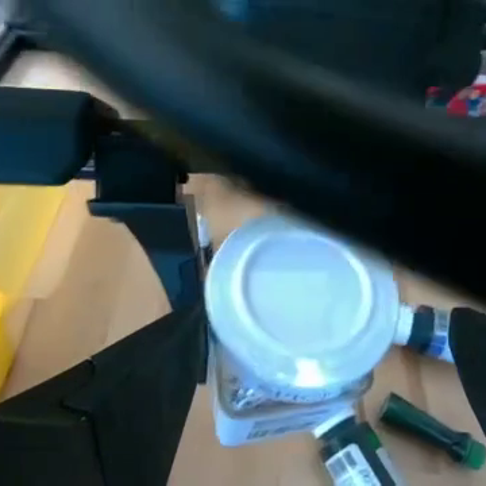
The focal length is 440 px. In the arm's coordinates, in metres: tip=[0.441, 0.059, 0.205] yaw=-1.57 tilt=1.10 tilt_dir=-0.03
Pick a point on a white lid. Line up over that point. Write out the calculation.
White lid: at (292, 300)
Spot straight below the gripper: (329, 323)
Gap right in the image ≈ -0.010 m
Gap up in the image ≈ -0.004 m
Image right, in the arm's axes = (cos(yaw), sin(yaw)) = (cos(-1.57), sin(-1.57)) = (0.001, -1.000)
Image up, in the arm's axes = (-sin(yaw), cos(yaw)) = (1.000, 0.001)
Move = gap right × image right + gap up × image up = -0.010 × (0.001, -1.000) + (-0.004) × (1.000, 0.001) = (-0.004, 0.010) m
Goal = tip + move = (0.441, 0.059) + (-0.004, 0.010) = (0.437, 0.069) m
Length of the move = √((-0.004)² + 0.010²) = 0.011 m
Lined up already (within 0.02 m)? 0.011 < 0.02, so yes
